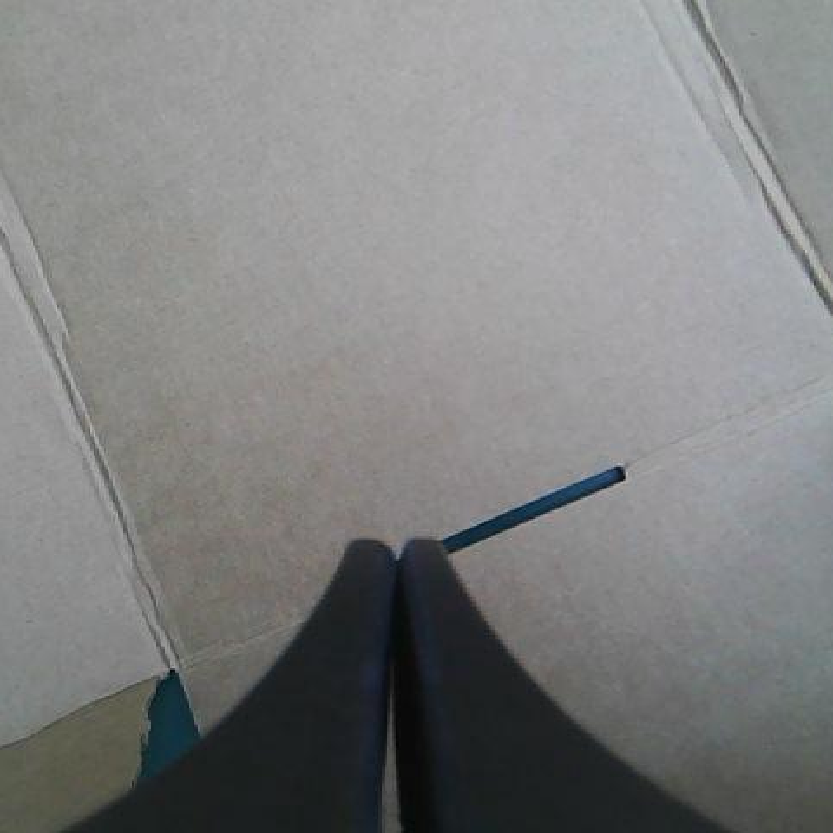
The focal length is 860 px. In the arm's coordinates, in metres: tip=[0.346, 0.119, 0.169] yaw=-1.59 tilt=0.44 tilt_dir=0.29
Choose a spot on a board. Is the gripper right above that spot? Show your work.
Board: pixel (387, 259)
Going straight down, the gripper lands at: (438, 528)
Error right in the picture ≈ -0.013 m
Error up in the picture ≈ 0.066 m
Picture right, in the arm's axes = (cos(yaw), sin(yaw)) = (cos(-1.59), sin(-1.59)) = (-0.019, -1.000)
Picture up, in the arm's axes = (-sin(yaw), cos(yaw)) = (1.000, -0.019)
Move = error right · picture right + error up · picture up = -0.013 · (-0.019, -1.000) + 0.066 · (1.000, -0.019) = (0.066, 0.012) m
Target = tip + move = (0.346, 0.119) + (0.066, 0.012) = (0.412, 0.131) m
Distance to move = √(0.066² + 0.012²) = 0.067 m
Lined up (within 0.02 m)? 0.067 ≥ 0.02, so no
